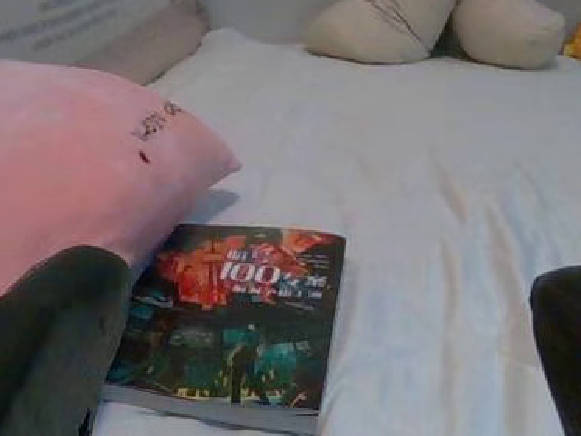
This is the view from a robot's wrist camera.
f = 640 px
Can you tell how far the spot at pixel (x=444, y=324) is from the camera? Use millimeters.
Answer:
~448 mm
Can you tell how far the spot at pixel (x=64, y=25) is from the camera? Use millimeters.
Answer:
~825 mm
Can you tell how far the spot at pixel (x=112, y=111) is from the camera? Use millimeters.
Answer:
~451 mm
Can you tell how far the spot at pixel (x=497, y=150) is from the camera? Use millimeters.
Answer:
~790 mm
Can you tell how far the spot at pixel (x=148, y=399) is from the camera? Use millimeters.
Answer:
~356 mm
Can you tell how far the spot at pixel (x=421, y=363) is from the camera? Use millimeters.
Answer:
~408 mm
